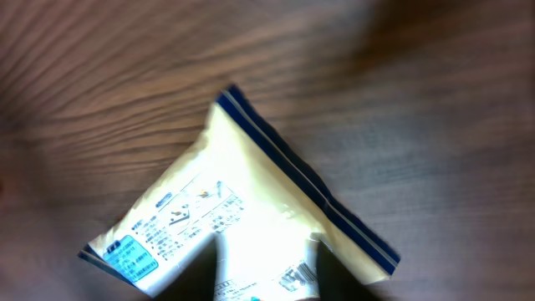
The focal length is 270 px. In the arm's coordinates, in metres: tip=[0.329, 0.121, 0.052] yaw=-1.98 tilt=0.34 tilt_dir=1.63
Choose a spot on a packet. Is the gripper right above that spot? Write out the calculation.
Packet: at (238, 191)
Going straight down, the gripper lands at: (299, 155)
Error right in the picture ≈ -0.031 m
Error up in the picture ≈ -0.023 m
Picture right, in the arm's axes = (cos(yaw), sin(yaw)) = (cos(-1.98), sin(-1.98)) = (-0.398, -0.917)
Picture up, in the arm's axes = (-sin(yaw), cos(yaw)) = (0.917, -0.398)
Move = error right × picture right + error up × picture up = -0.031 × (-0.398, -0.917) + (-0.023) × (0.917, -0.398) = (-0.009, 0.038) m
Target = tip + move = (0.329, 0.121) + (-0.009, 0.038) = (0.320, 0.159) m
Length of the move = √((-0.009)² + 0.038²) = 0.039 m
Lined up (within 0.02 m)? 0.039 ≥ 0.02, so no
